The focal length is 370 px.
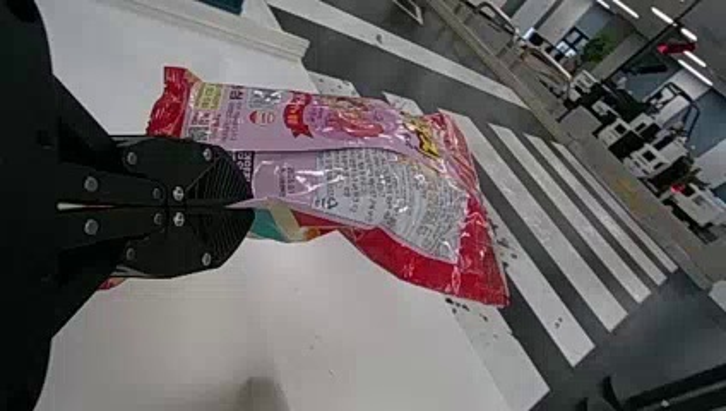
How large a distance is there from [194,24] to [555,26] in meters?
12.461

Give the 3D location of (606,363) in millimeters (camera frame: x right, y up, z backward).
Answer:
(1414, -952, -2189)

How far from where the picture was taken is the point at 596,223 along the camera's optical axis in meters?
4.000

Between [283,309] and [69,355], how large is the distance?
16.7 centimetres

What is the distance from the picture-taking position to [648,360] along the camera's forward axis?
2.542m

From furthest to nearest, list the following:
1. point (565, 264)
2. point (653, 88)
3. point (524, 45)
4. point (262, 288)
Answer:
1. point (653, 88)
2. point (524, 45)
3. point (565, 264)
4. point (262, 288)

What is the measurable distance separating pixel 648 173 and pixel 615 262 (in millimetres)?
5254

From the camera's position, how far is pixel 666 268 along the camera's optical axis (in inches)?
174.73

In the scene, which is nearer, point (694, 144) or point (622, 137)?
point (622, 137)

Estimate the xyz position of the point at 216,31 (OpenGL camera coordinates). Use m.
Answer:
(-0.258, 0.293, -0.627)

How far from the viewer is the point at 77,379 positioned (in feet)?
0.813

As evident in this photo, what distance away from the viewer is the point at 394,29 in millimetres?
4485

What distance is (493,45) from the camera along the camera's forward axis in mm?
7126

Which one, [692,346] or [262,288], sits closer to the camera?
[262,288]

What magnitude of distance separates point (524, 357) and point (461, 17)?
7133 millimetres

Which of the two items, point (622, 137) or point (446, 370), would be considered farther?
point (622, 137)

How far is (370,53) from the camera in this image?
3.406m

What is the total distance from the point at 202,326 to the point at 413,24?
5676 millimetres

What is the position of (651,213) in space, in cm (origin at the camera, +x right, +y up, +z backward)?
(429.8, -14.2, -560.4)

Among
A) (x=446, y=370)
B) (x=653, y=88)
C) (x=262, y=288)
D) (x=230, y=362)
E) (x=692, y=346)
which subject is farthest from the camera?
(x=653, y=88)

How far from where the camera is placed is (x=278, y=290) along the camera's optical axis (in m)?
0.378

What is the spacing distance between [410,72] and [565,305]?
253.5 centimetres

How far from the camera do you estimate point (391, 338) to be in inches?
16.46
